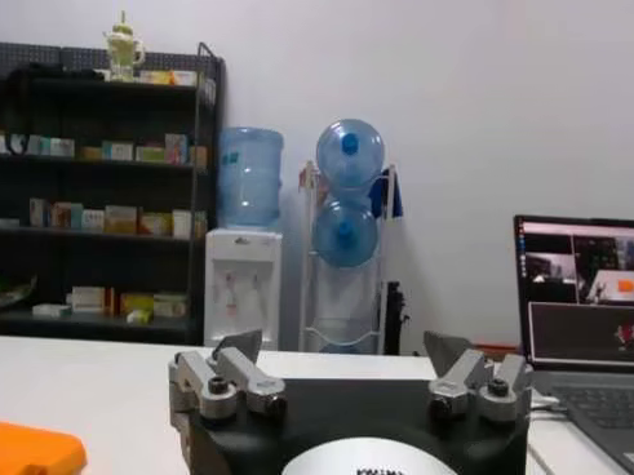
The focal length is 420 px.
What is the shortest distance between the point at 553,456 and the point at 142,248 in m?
1.951

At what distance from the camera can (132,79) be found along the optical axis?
1.772 metres

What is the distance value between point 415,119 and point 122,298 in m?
1.621

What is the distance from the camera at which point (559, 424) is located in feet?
1.639

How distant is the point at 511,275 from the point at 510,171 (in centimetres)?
51.2

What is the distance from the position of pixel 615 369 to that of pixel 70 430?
72.2cm

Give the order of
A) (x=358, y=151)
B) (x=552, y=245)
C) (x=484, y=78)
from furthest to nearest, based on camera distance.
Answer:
(x=484, y=78)
(x=358, y=151)
(x=552, y=245)

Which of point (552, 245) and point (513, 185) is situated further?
point (513, 185)

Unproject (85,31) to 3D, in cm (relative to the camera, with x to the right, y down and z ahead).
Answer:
(-108.8, -96.9, 199.5)

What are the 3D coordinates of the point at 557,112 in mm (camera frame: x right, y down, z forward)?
(1148, -595, 1989)

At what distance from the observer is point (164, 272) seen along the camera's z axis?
205.6cm

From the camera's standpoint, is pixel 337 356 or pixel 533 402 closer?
pixel 533 402

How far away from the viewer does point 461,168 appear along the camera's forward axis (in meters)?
2.023

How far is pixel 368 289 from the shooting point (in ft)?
6.834

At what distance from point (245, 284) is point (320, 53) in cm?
113.2

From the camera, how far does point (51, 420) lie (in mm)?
470

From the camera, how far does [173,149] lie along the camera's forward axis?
186.4 cm

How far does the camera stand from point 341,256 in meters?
1.642

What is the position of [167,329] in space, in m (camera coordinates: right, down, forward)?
(-0.633, 0.390, 1.794)

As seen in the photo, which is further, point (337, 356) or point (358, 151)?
point (358, 151)

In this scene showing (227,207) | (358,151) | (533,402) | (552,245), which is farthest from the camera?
(227,207)

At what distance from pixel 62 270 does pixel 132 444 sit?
1929 mm

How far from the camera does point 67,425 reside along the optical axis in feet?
1.509
